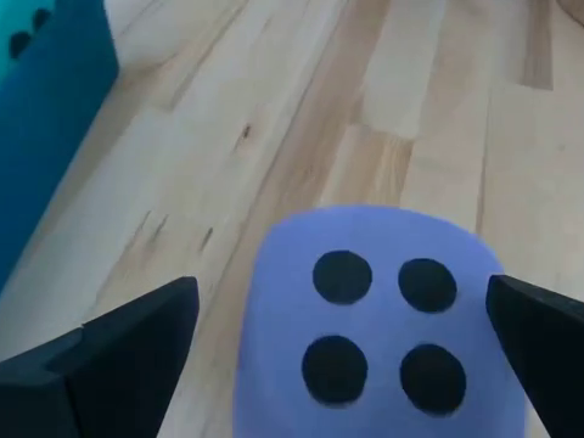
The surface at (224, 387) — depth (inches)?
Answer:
I'd say 6.8 inches.
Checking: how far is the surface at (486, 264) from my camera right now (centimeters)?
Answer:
I'd estimate 11.1 centimeters.
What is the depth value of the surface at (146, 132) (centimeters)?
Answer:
The depth is 25.1 centimeters.
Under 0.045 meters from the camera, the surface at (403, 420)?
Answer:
No
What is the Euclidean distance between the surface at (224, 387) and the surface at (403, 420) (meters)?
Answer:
Somewhere around 0.103 meters.
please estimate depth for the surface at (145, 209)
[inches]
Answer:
Depth: 8.7 inches.
